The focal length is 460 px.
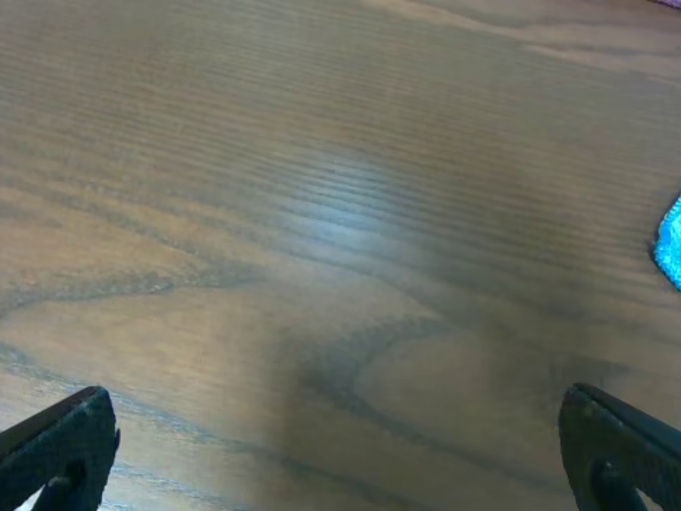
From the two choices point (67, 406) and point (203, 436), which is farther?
point (203, 436)

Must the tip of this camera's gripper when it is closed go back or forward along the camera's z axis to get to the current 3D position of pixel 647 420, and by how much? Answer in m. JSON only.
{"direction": "back", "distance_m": 0.019}

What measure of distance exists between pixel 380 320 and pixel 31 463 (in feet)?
0.45

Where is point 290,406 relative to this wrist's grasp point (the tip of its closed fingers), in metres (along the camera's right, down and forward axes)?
(-0.016, 0.022, 0.076)

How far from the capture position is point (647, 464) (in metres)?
0.07

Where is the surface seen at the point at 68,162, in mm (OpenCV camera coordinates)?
(-121, -41, 201)

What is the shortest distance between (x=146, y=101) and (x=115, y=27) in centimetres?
5.4

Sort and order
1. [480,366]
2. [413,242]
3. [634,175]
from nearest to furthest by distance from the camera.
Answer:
[480,366] → [413,242] → [634,175]

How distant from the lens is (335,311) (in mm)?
188

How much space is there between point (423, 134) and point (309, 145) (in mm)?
58

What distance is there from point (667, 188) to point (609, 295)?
78 mm

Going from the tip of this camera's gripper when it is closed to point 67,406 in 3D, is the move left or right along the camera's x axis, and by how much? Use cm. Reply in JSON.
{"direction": "left", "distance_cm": 4.6}

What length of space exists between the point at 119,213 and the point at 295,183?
0.253 feet

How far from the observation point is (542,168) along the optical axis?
23.3 cm

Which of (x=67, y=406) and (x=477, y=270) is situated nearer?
(x=67, y=406)

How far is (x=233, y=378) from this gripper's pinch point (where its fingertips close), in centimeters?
8.7

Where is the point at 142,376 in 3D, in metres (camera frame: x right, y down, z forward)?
(-0.073, 0.045, 0.168)

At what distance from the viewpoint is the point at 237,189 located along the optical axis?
0.676 ft

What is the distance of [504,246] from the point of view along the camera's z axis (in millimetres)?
211

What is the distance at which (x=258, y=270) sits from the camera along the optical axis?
191mm

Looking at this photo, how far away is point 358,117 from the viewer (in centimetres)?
23.2

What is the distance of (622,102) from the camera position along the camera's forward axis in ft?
0.86

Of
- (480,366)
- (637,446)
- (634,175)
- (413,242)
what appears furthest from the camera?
(634,175)

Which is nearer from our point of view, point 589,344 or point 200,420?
point 200,420

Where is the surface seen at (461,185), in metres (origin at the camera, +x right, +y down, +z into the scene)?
(0.058, -0.034, 0.223)

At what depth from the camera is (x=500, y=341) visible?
0.19 metres

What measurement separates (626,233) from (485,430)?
12.3 cm
